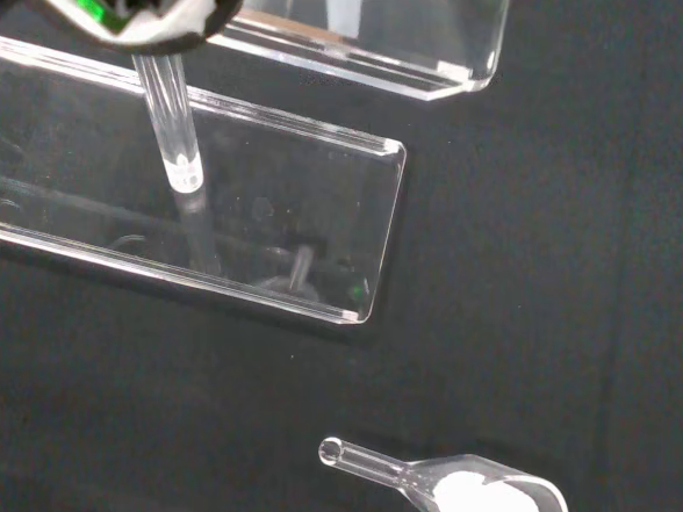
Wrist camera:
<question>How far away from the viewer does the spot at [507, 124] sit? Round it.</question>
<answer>Maybe 37 cm.</answer>
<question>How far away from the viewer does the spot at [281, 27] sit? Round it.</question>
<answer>Maybe 16 cm.</answer>
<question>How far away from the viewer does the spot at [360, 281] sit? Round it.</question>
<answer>Maybe 33 cm.</answer>
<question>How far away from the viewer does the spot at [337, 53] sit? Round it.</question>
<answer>Maybe 16 cm.</answer>
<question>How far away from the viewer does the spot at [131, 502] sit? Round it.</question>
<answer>Maybe 29 cm.</answer>
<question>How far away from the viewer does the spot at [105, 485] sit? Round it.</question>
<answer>Maybe 29 cm.</answer>
